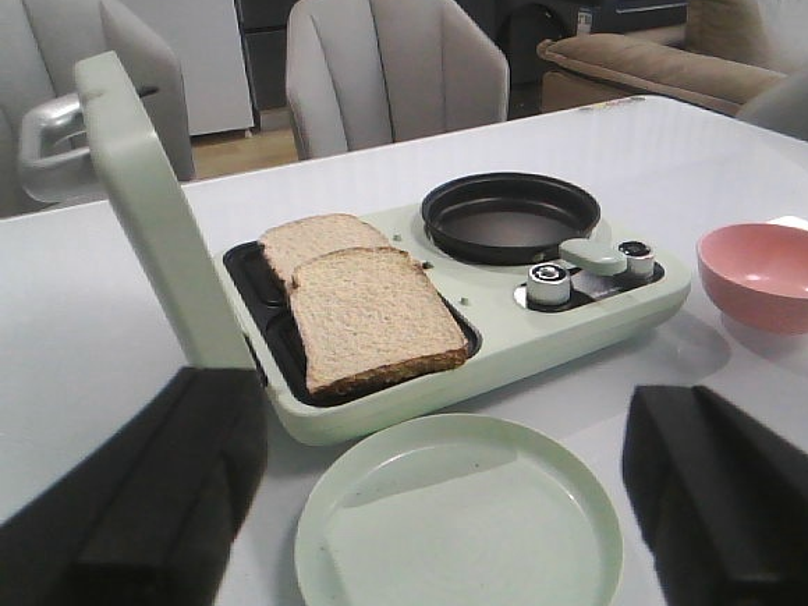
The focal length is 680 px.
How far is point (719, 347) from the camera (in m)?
0.56
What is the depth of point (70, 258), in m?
0.72
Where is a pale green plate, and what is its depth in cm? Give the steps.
Position in the image: (456, 520)
Edges: (300, 521), (616, 521)
Size in the image = 616 - 300 = 316 px
Real size ≈ 18.3 cm
Distance from the camera = focal length · real size / size in the image = 680 · 18.3 / 316 = 39.4 cm
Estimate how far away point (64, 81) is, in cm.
156.9
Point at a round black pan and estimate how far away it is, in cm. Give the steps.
Position in the image: (488, 218)
Edges: (424, 218), (598, 218)
Size in the image = 598 - 424 = 174 px
Real size ≈ 15.8 cm
Distance from the camera = focal length · real size / size in the image = 680 · 15.8 / 174 = 61.7 cm
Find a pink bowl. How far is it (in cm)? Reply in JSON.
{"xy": [782, 279], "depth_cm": 62.3}
